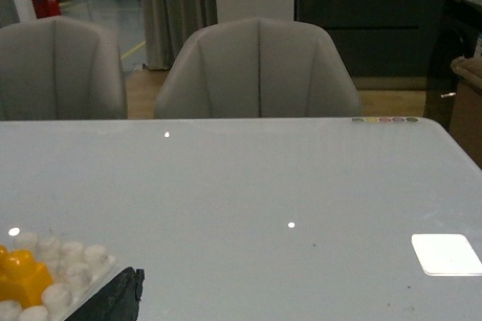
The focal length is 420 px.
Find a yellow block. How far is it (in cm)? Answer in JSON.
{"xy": [12, 273], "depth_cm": 40.3}
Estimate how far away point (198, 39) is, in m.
0.981
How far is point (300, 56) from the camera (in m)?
0.981
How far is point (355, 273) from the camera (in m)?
0.484
